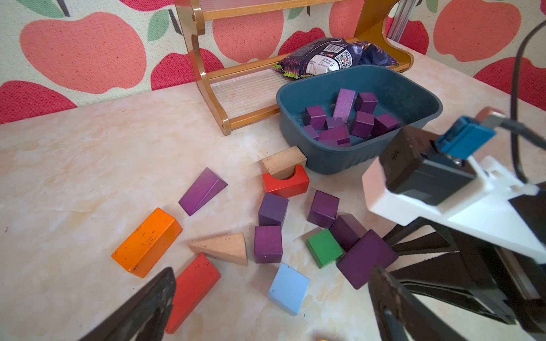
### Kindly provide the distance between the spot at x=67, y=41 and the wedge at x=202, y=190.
38.5 cm.

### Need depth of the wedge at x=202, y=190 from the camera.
25.4 cm.

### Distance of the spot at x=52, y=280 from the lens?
20.2 cm.

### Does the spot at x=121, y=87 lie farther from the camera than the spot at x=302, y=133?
Yep.

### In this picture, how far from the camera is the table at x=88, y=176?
28.3 cm.

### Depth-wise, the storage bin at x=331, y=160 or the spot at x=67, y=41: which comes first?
The storage bin at x=331, y=160.

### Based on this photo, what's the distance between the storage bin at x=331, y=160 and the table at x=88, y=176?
35.1 cm.

